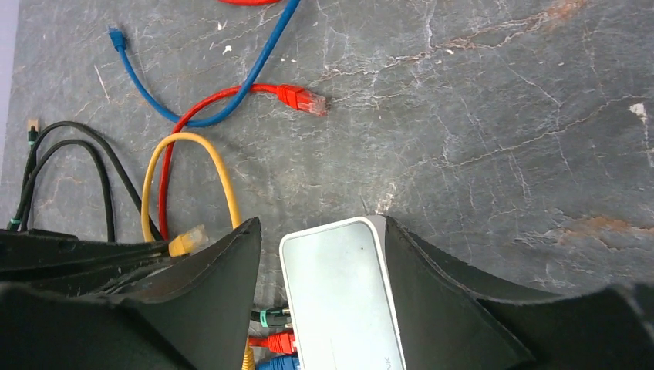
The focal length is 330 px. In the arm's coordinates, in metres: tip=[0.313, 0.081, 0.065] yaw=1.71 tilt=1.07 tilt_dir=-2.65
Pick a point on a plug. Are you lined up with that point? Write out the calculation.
Plug: at (298, 98)
Going straight down, the gripper lands at: (359, 222)
Offset right in the picture ≈ -0.047 m
Offset up in the picture ≈ 0.080 m
Picture right, in the arm's axes = (cos(yaw), sin(yaw)) = (cos(1.71), sin(1.71)) = (-0.139, 0.990)
Picture up, in the arm's axes = (-sin(yaw), cos(yaw)) = (-0.990, -0.139)
Move = offset right * picture right + offset up * picture up = -0.047 * (-0.139, 0.990) + 0.080 * (-0.990, -0.139) = (-0.073, -0.058) m
New position = tip + move = (0.313, 0.081) + (-0.073, -0.058) = (0.240, 0.023) m
Length of the move = sqrt((-0.073)^2 + (-0.058)^2) = 0.093 m
Lined up (within 0.02 m)? 0.093 >= 0.02, so no
